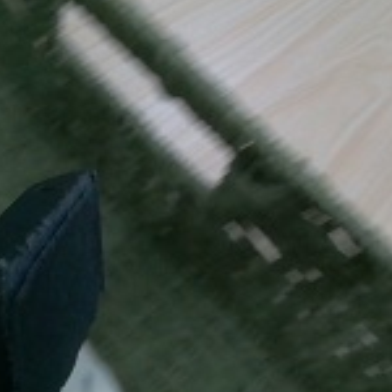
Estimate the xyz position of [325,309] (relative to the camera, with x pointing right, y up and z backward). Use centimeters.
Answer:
(4.2, -3.7, -18.3)

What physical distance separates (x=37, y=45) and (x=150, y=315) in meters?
0.117

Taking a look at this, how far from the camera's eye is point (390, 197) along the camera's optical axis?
0.992 feet

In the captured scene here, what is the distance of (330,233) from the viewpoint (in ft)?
0.508

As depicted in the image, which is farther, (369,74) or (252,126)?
(369,74)

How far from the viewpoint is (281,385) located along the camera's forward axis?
23.5 centimetres

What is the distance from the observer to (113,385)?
22.3 cm

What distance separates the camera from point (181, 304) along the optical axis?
24.4cm

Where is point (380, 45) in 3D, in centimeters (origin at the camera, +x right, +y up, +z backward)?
(12.2, 9.9, -36.0)

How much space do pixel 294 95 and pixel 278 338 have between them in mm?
153

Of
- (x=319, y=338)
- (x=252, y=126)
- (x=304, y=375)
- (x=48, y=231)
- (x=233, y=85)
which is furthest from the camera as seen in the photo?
(x=233, y=85)

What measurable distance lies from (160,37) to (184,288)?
12.0 centimetres

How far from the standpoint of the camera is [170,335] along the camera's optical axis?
238 millimetres

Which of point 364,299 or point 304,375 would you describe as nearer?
point 364,299

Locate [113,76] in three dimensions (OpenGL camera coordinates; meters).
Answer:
(-0.043, 0.063, -0.301)

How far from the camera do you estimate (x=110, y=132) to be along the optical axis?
0.219 meters

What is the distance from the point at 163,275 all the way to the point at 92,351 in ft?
0.139

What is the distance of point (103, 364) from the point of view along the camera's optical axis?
0.225m

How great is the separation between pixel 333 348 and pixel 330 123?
0.158 meters

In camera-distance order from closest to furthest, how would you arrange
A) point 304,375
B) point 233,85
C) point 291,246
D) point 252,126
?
point 252,126
point 291,246
point 304,375
point 233,85

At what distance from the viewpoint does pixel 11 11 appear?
0.722ft

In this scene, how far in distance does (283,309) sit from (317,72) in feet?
0.592

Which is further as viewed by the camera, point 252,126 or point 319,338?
point 319,338
